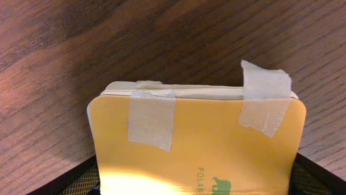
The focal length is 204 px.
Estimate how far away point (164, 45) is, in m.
0.085
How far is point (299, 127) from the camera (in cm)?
7.6
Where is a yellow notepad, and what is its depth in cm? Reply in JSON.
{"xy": [200, 156], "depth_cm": 7.6}
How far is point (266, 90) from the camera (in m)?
0.076
